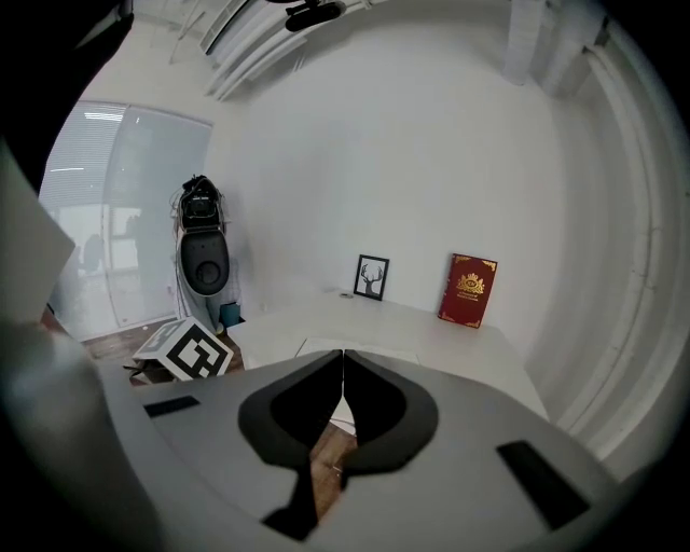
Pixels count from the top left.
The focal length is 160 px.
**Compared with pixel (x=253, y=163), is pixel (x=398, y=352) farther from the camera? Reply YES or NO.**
NO

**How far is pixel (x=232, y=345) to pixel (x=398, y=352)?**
I'd say 169.5 cm.

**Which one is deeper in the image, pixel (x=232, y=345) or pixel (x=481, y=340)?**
Pixel (x=232, y=345) is further away.

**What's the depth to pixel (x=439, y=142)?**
55.0 cm, roughly.

